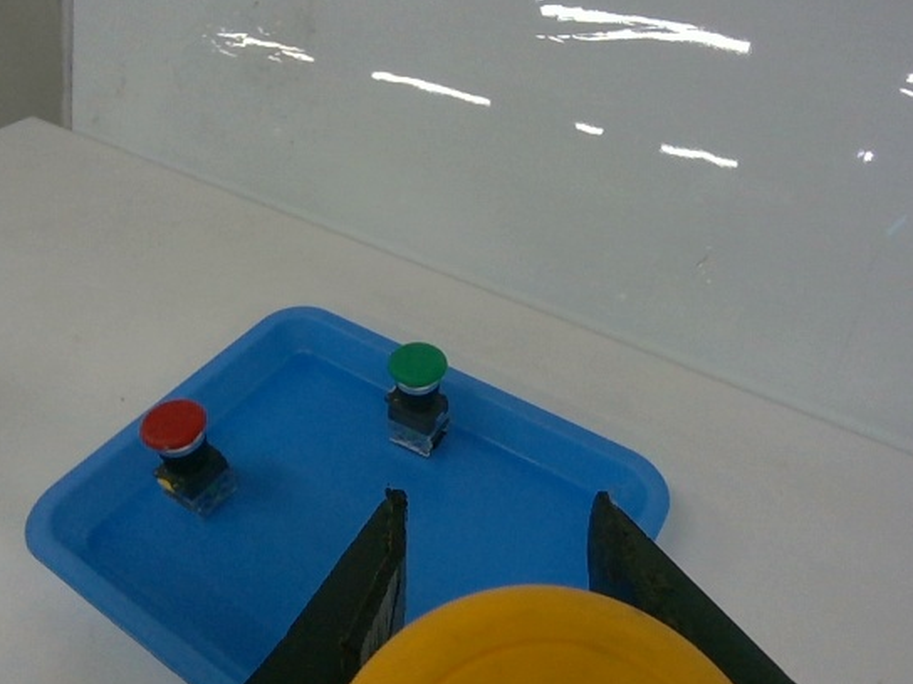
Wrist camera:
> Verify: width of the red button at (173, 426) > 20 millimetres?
yep
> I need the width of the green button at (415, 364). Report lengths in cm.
3.7 centimetres
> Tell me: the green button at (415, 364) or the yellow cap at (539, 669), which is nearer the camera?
the yellow cap
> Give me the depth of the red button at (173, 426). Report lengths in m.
0.387 metres
